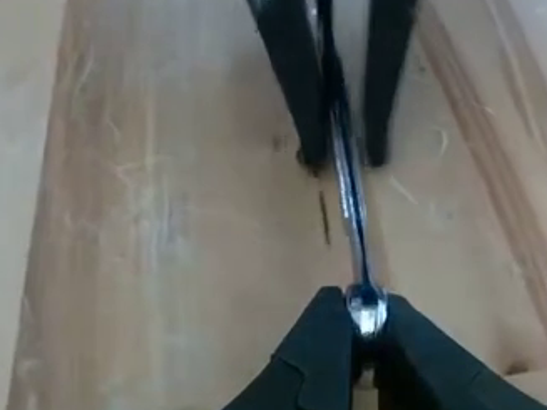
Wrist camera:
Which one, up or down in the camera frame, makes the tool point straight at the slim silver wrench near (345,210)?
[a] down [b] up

b

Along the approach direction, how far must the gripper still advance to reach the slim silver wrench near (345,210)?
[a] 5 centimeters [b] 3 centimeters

b

